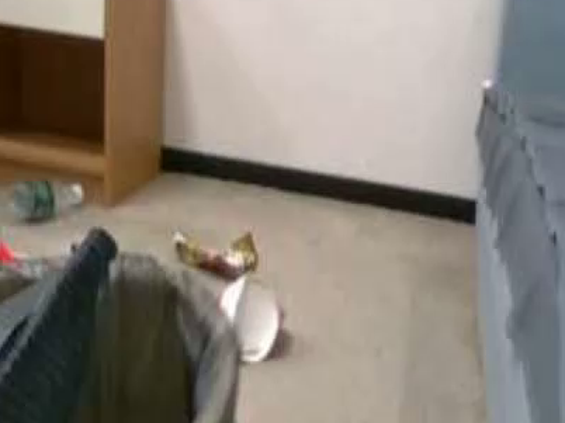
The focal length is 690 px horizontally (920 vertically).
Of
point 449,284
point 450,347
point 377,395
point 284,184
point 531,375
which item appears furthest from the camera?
point 284,184

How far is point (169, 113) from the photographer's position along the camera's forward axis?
1711 millimetres

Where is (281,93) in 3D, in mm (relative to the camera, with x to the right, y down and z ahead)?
(5, -207, 1646)

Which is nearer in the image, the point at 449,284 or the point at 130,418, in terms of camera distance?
the point at 130,418

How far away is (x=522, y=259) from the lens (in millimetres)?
537

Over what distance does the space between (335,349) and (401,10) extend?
737 mm

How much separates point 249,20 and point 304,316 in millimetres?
699

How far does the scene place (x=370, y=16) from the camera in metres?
1.562

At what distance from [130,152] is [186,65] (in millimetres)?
242

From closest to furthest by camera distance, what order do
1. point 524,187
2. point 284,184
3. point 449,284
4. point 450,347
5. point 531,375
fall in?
point 531,375
point 524,187
point 450,347
point 449,284
point 284,184

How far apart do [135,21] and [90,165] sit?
0.804 feet

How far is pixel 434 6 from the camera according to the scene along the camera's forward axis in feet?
5.007

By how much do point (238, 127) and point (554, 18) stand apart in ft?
2.449

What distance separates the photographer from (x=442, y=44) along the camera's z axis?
154.1 cm

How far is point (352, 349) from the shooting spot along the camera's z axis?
1034 millimetres

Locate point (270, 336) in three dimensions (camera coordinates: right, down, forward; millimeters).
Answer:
(-14, 135, 979)

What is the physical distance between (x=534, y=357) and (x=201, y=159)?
4.457ft

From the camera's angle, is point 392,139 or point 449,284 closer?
point 449,284

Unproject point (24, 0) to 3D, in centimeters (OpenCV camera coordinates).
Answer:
(-49.3, -30.4, 140.6)

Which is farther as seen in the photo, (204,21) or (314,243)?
(204,21)

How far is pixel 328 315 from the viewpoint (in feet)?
3.680

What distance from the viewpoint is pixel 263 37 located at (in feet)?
5.334

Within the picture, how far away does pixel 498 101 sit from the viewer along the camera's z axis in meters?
1.029
